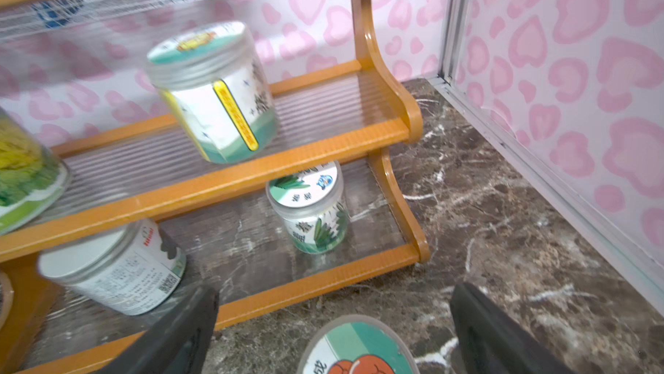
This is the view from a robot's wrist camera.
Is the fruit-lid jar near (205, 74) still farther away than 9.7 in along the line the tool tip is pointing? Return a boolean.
False

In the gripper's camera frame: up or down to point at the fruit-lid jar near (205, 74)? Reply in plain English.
In this camera frame, the fingers aim at the fruit-lid jar near (205, 74) once they move up.

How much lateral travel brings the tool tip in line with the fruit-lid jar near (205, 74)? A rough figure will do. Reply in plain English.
The side-to-side move that centers the gripper on the fruit-lid jar near (205, 74) is 3 in left.

